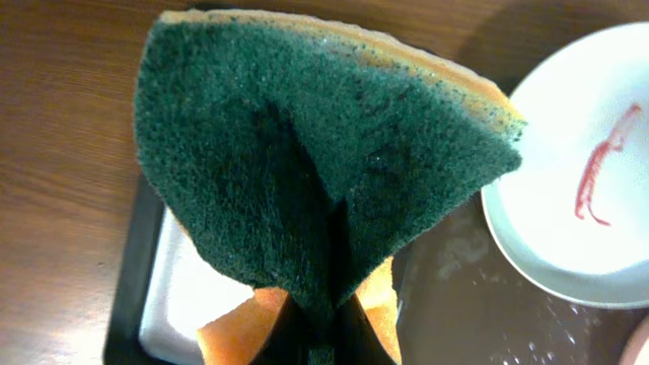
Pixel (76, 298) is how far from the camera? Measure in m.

0.27 meters

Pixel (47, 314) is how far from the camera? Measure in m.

0.27 meters

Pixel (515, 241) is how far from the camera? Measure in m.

0.24 meters

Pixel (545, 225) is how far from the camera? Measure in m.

0.24 meters

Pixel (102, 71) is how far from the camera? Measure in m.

0.26 meters

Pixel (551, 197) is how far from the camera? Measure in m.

0.24 meters

